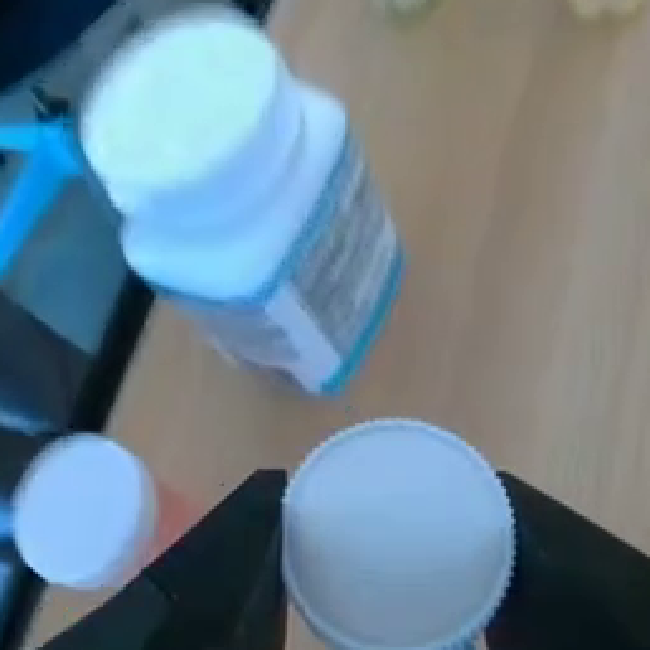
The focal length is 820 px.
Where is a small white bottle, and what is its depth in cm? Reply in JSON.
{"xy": [399, 542], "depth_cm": 8.4}
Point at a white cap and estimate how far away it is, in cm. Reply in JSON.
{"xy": [84, 507], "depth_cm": 13.8}
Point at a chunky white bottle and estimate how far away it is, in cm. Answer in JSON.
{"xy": [248, 195], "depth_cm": 14.5}
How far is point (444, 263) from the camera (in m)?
0.21
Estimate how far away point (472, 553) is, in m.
0.08
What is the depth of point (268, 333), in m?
0.17
